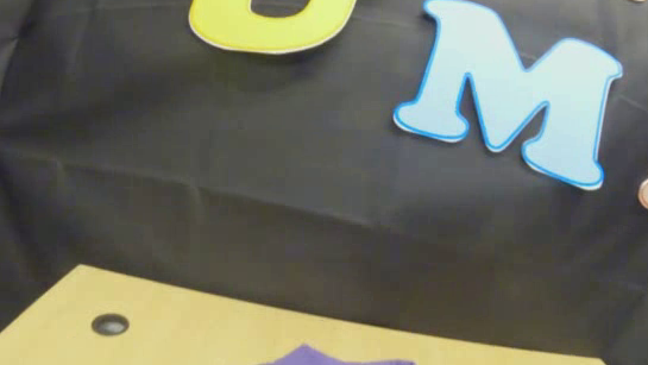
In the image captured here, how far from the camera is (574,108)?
2.047ft

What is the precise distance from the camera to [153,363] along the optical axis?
1.428 feet

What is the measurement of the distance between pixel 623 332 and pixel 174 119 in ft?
3.888

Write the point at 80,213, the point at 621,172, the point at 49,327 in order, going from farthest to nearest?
1. the point at 80,213
2. the point at 621,172
3. the point at 49,327

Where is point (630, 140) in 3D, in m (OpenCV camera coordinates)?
(0.634, -0.158, 0.611)

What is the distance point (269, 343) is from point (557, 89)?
0.751 metres

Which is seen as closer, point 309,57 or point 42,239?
point 309,57

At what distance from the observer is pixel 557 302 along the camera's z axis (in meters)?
0.677

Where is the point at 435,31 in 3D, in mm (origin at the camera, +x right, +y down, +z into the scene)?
(207, -345, 665)

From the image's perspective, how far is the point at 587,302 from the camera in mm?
670

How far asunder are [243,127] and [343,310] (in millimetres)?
451

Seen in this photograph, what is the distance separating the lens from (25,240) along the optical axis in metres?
0.776

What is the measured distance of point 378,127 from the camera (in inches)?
26.75

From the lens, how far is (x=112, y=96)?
715 millimetres

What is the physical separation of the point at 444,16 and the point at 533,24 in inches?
7.40

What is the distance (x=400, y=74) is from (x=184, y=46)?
1.381 ft

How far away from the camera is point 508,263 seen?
26.53 inches

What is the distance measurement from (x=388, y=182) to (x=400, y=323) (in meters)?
0.327

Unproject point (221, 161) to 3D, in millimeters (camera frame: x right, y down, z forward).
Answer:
(-193, -53, 712)

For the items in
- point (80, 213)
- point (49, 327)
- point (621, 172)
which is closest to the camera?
point (49, 327)

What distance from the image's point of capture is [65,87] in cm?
71.2

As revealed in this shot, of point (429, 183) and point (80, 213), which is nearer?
point (429, 183)
